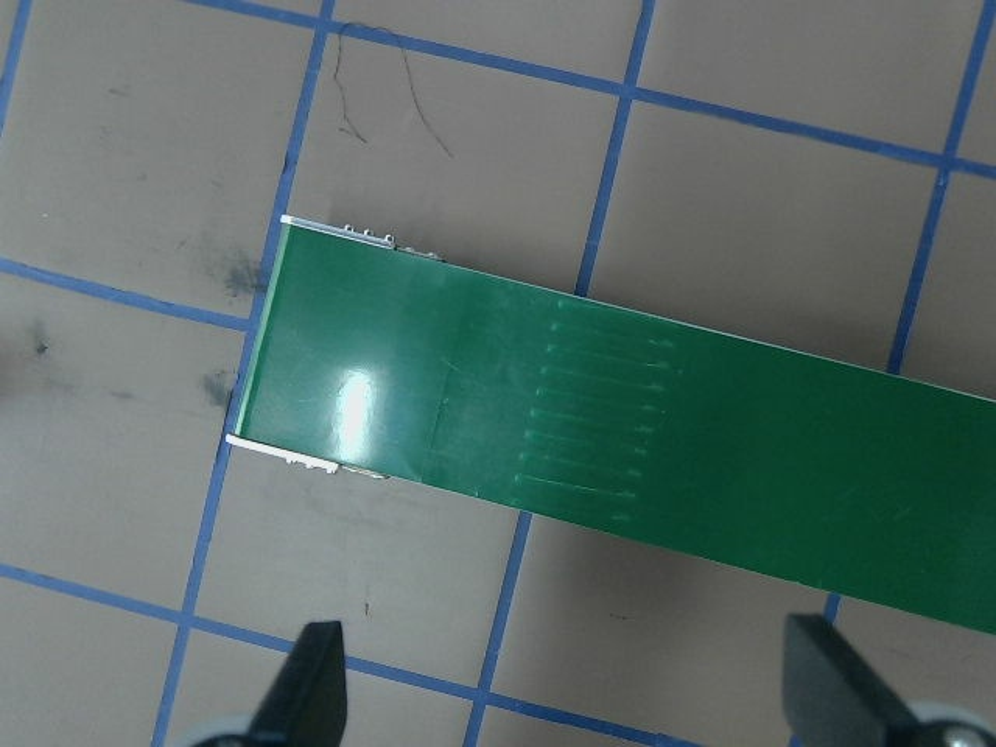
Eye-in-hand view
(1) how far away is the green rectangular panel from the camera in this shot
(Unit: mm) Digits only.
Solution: 473
